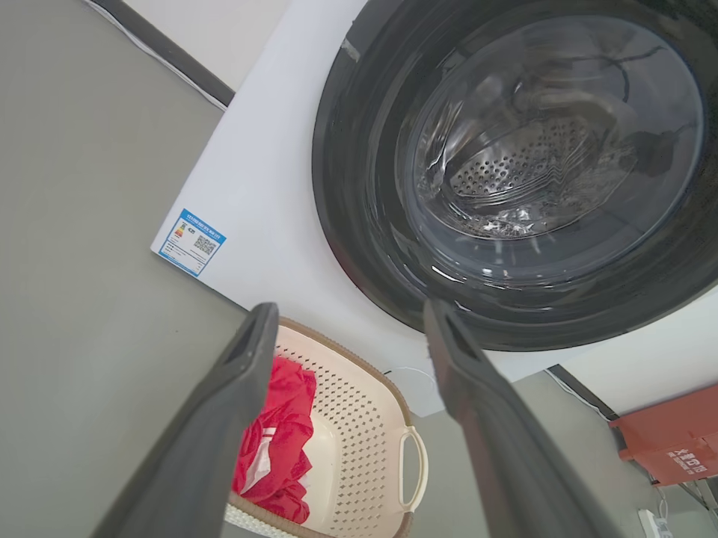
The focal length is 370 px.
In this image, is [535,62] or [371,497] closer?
[535,62]

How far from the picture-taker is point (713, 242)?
40.1 cm

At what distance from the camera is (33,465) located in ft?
1.226

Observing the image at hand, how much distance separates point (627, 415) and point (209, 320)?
177.5 centimetres

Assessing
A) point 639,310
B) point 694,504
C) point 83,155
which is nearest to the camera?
point 639,310

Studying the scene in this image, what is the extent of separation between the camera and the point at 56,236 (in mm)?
510

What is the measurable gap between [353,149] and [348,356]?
12.22 inches

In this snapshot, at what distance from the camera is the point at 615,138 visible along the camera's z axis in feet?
1.314

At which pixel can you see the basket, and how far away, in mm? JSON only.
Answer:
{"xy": [357, 427], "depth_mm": 607}

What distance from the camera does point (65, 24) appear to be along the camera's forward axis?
0.729 m

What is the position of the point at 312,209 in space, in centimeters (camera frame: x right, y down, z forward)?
(-6.1, -7.6, 46.6)

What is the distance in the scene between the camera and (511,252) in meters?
0.506

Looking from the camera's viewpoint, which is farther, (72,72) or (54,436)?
(72,72)

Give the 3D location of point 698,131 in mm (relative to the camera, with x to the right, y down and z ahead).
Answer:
(337, -136, 354)

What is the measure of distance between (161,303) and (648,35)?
0.662 metres

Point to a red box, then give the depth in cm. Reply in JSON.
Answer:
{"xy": [707, 430], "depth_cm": 127.5}

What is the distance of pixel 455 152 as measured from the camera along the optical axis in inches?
17.06

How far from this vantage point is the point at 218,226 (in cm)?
51.1

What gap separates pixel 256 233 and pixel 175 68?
0.650m
